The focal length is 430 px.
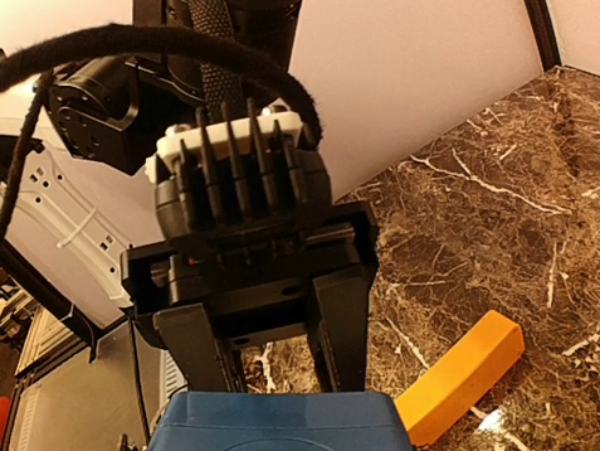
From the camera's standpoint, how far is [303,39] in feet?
1.984

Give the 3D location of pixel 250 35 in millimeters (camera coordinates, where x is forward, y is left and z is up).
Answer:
(155, 18, 73)

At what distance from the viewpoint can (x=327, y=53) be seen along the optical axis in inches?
24.52

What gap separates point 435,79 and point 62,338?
88.3 centimetres

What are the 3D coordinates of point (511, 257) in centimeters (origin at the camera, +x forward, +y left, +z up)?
(42.9, -22.9, -3.2)

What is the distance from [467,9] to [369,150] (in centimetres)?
30.6

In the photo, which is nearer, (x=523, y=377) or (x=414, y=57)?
(x=523, y=377)

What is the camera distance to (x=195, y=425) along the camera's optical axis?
8.9 cm

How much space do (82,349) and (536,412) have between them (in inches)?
29.51

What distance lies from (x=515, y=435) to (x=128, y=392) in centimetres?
51.6

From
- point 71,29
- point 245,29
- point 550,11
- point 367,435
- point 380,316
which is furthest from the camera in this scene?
point 550,11

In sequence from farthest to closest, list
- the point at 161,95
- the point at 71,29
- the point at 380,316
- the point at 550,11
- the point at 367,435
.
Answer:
the point at 550,11 → the point at 71,29 → the point at 380,316 → the point at 161,95 → the point at 367,435

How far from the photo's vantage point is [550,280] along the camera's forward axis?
0.382m

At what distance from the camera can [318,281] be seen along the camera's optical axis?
0.490ft

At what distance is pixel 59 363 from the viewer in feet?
2.399

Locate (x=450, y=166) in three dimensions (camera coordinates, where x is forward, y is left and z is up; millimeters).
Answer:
(599, -219, 87)

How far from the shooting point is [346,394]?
0.101 meters

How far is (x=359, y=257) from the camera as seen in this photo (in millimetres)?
167

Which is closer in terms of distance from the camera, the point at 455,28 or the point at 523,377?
the point at 523,377

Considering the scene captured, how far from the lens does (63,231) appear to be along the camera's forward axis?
0.404m

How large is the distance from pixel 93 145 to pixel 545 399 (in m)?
0.380

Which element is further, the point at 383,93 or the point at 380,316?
the point at 383,93

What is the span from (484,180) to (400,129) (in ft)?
0.685
